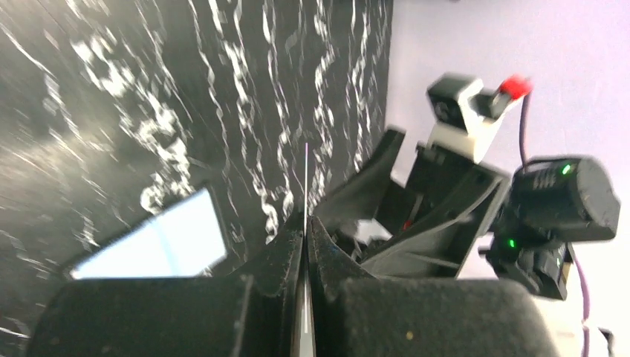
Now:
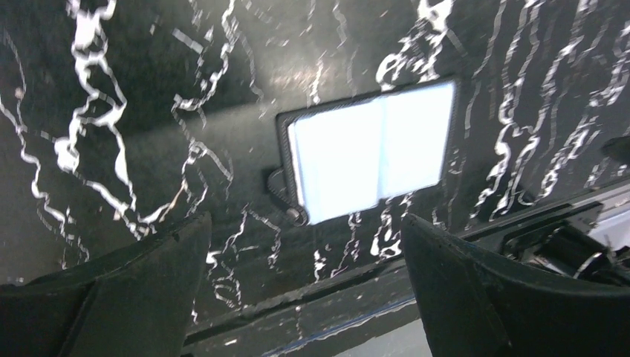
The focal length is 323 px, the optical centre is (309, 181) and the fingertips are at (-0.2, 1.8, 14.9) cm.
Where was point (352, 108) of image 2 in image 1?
[128, 237]
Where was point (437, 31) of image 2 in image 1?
[178, 162]
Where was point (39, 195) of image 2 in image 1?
out of view
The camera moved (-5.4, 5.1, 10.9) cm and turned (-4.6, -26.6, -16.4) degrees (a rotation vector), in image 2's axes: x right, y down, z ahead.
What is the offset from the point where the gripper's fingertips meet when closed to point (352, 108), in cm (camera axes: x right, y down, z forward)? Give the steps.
In image 1: (128, 237)
Lens distortion: small
With the camera's turn undone = (128, 237) rotated by (4.6, 26.6, 16.4) degrees = (289, 179)
Disparity in y = 179 - 108 = 71 px
Pixels from centre = 179 - 181 = -2 px
Depth = (focal length * move down - pixels from centre * move ahead) / disparity = (323 * 5.1 - (-2) * 10.9) / 71 = (1647.3 - (-21.8)) / 71 = 1669.1 / 71 = 23.5 cm
Right of the camera = (x - centre x) * depth / focal length = (352 - 309) * 23.5 / 323 = 3.1 cm
Down from the camera = (y - centre y) * depth / focal length = (108 - 181) * 23.5 / 323 = -5.3 cm
From the fingertips = (right, down, depth) - fingertips = (3.1, -5.3, 23.5) - (-0.2, 1.8, 14.9) = (3.3, -7.1, 8.6) cm
Between the fingers? no
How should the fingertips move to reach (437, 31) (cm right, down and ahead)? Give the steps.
In image 1: (178, 162)
Lens distortion: small
With the camera's turn undone = (178, 162) rotated by (4.6, 26.6, 16.4) degrees = (346, 124)
Disparity in y = 124 - 31 = 93 px
Pixels from centre = 124 - 181 = -57 px
Depth = (focal length * move down - pixels from centre * move ahead) / disparity = (323 * 5.1 - (-57) * 10.9) / 93 = (1647.3 - (-621.3)) / 93 = 2268.6 / 93 = 24.4 cm
Right of the camera ~ 9.8 cm
Down from the camera ~ -11.5 cm
From the fingertips = (right, down, depth) - fingertips = (9.8, -11.5, 24.4) - (-0.2, 1.8, 14.9) = (10.0, -13.3, 9.5) cm
Between the fingers? no
